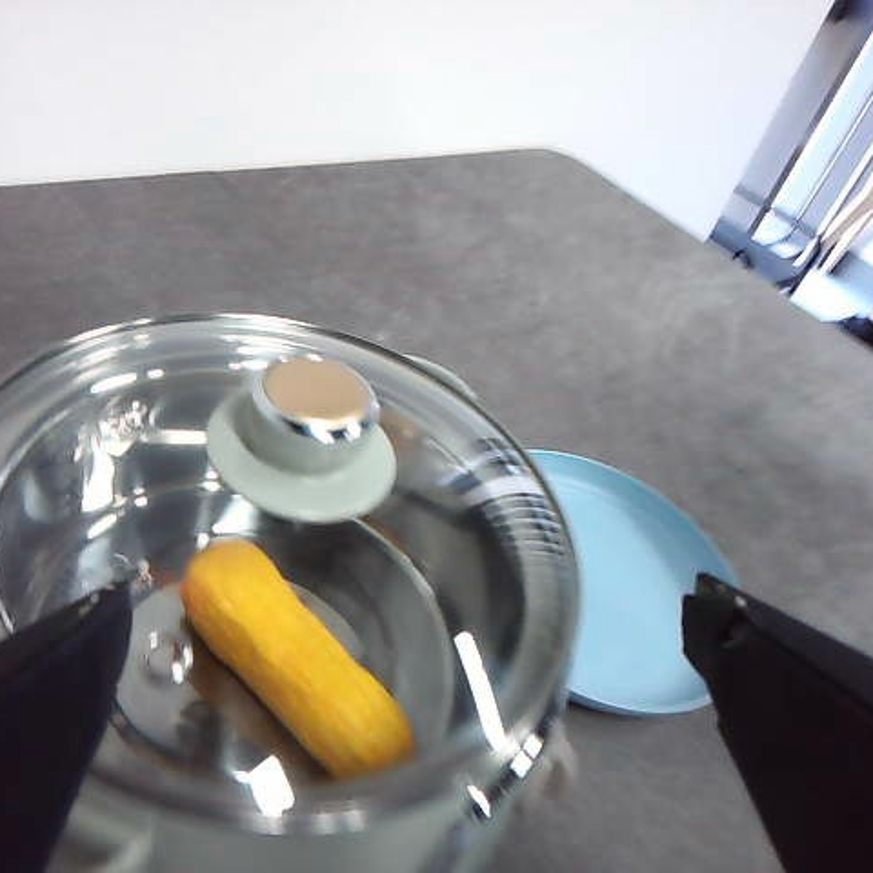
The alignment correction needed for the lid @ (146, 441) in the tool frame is 116 millimetres to the left and 56 millimetres down.
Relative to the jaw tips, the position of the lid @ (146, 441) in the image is higher.
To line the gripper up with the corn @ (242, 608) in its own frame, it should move 73 millimetres to the left and 119 millimetres down.
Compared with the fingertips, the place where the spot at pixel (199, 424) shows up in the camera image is higher.
